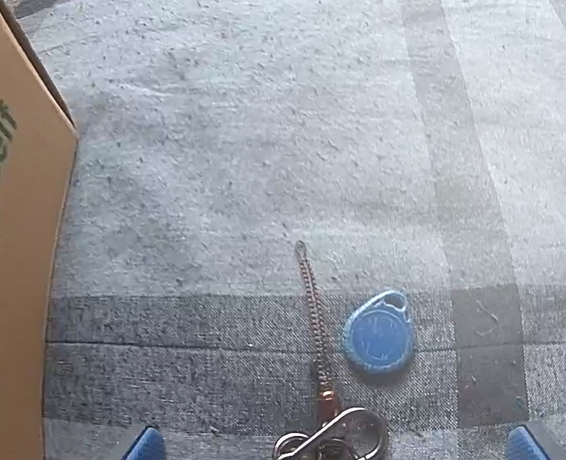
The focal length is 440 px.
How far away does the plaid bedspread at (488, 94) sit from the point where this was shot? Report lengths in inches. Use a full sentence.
The distance from the camera to the plaid bedspread at (488, 94) is 7.9 inches.
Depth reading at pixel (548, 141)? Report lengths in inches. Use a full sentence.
From the viewpoint of this photo, pixel (548, 141) is 7.3 inches away.
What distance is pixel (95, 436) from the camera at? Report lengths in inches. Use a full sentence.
Relative to the camera, pixel (95, 436) sits at a depth of 5.8 inches.
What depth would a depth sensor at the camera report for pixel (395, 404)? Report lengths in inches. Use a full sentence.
The distance from the camera to pixel (395, 404) is 5.7 inches.
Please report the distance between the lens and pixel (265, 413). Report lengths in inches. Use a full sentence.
Seen from the camera, pixel (265, 413) lies at a depth of 5.8 inches.
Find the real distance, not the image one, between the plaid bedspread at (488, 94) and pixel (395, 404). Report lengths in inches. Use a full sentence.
A straight line from the plaid bedspread at (488, 94) to pixel (395, 404) would be 6.3 inches long.
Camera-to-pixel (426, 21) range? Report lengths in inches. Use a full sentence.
The distance from the camera to pixel (426, 21) is 9.2 inches.
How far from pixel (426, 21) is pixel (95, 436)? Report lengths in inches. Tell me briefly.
Straight-line distance, pixel (95, 436) to pixel (426, 21): 10.8 inches.
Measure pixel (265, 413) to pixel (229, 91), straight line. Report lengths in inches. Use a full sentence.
A string stretched from pixel (265, 413) to pixel (229, 91) would measure 6.1 inches.
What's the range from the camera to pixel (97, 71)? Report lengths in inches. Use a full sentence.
As far as I can tell, pixel (97, 71) is 9.3 inches from the camera.
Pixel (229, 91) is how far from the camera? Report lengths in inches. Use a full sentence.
Pixel (229, 91) has a depth from the camera of 8.5 inches.
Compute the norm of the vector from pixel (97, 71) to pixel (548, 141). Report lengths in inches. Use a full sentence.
The Euclidean distance from pixel (97, 71) to pixel (548, 141) measures 10.0 inches.
